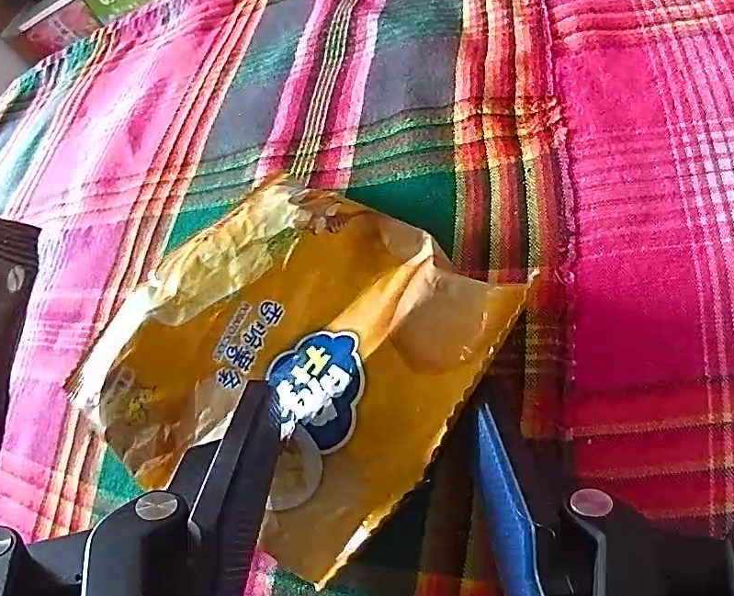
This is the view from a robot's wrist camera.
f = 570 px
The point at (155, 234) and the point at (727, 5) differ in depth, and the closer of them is the point at (727, 5).
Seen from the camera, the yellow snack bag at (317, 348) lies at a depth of 0.130 meters.
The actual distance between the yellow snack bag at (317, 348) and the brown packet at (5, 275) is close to 0.082 meters.
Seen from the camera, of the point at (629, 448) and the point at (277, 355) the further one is the point at (277, 355).
